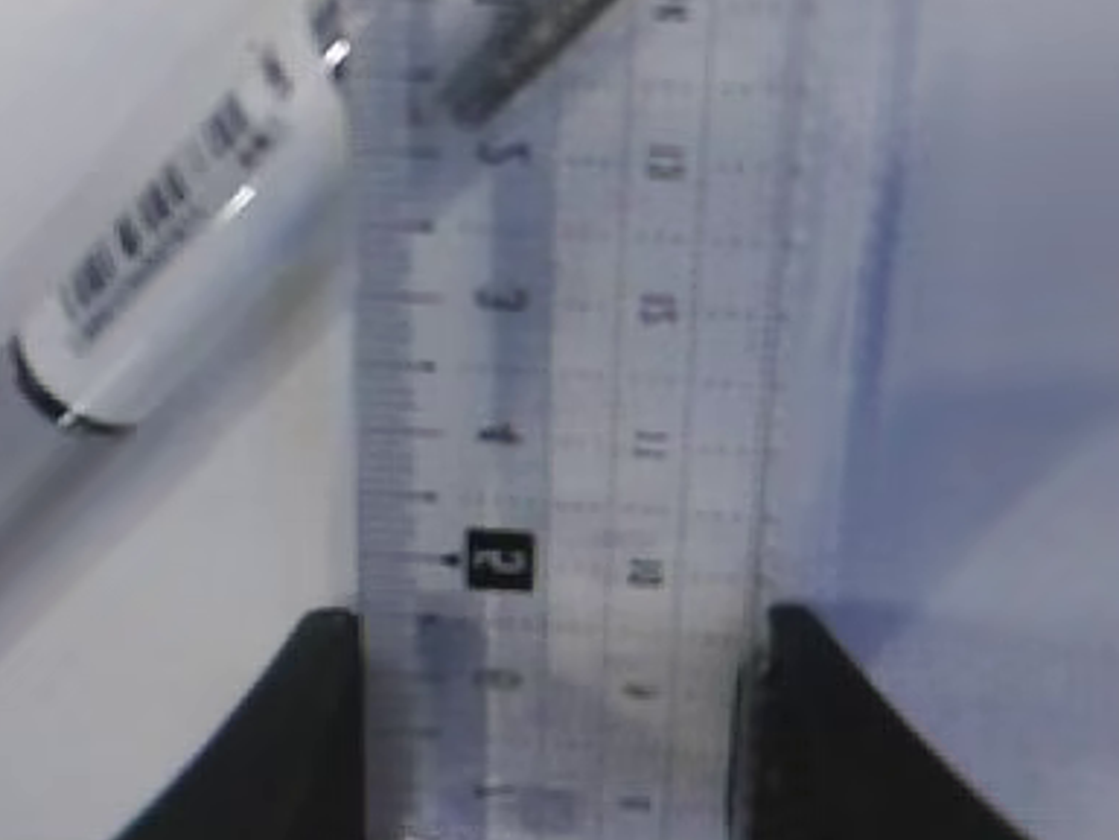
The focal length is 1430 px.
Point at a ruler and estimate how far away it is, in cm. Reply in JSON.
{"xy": [610, 275], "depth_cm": 9.9}
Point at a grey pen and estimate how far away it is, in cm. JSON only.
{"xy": [237, 202], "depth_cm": 9.9}
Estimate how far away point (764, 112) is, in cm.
9.8
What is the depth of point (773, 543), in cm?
11.5
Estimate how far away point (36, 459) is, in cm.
10.9
